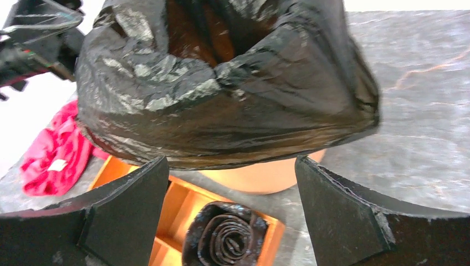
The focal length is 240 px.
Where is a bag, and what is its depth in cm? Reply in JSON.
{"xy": [282, 102], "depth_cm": 15.4}
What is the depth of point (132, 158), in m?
0.184
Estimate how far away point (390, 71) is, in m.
0.374
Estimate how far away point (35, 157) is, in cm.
55.0
